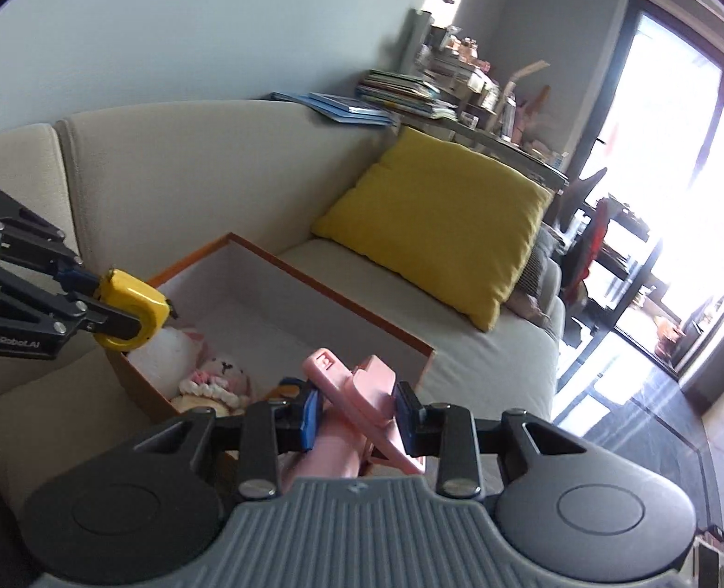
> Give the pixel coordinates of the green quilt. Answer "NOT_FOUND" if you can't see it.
NOT_FOUND
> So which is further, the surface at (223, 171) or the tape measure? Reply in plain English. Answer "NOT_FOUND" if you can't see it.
The surface at (223, 171) is the more distant one.
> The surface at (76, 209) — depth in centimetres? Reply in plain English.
Its depth is about 31.0 cm.
